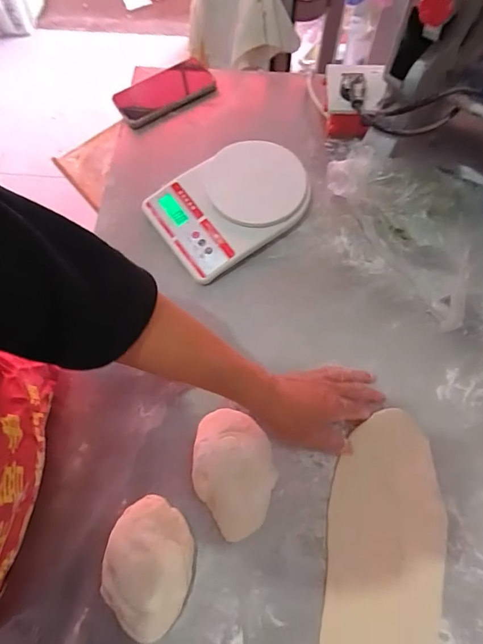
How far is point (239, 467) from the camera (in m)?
0.434
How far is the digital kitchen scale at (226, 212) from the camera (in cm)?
56.9
